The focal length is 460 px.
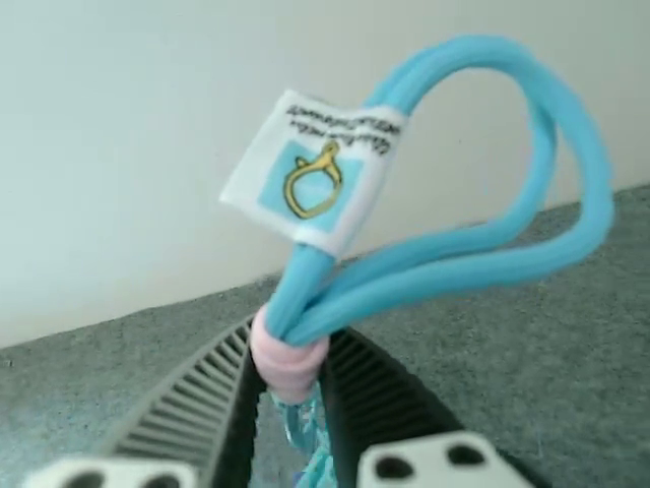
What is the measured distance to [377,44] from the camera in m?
0.415

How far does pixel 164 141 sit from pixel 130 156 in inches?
1.36

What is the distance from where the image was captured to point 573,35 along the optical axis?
0.450m

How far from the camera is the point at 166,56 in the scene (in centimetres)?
38.2

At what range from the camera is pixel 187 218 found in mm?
491

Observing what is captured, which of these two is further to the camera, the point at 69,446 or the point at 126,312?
the point at 126,312

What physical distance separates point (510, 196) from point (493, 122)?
4.51 inches

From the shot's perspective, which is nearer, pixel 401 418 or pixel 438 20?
pixel 401 418

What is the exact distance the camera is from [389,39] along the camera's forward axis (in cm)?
41.4

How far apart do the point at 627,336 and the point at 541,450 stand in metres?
0.152

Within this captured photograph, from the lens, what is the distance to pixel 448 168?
52.2 cm

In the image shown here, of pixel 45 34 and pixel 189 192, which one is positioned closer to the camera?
pixel 45 34

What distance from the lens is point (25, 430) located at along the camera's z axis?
0.442 m

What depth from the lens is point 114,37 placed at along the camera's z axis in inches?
14.36

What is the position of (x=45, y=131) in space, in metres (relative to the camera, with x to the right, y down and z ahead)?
(-0.242, -0.102, 0.400)

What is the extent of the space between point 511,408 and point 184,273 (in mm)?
371

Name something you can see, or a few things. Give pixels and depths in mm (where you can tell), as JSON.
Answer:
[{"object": "pink bead", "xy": [289, 355]}, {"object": "pale wall", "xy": [122, 153], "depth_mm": 428}, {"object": "small white tag", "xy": [310, 173]}]

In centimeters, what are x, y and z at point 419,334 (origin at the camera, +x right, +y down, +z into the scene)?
(9.7, 8.7, 46.3)
